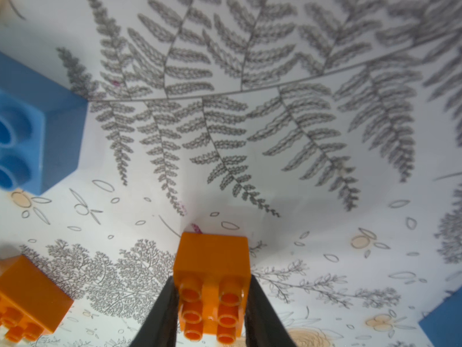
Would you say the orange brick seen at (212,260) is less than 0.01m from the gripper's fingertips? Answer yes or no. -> No
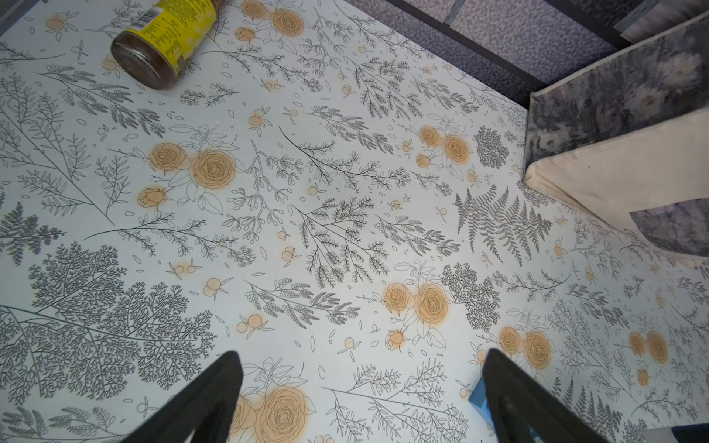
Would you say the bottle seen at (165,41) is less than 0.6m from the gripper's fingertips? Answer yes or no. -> Yes
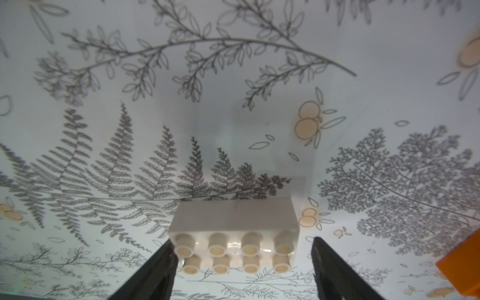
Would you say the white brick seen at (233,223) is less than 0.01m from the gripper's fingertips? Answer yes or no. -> No
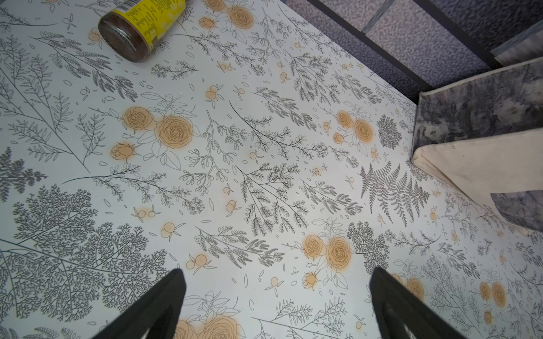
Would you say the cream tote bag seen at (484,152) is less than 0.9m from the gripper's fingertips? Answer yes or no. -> Yes
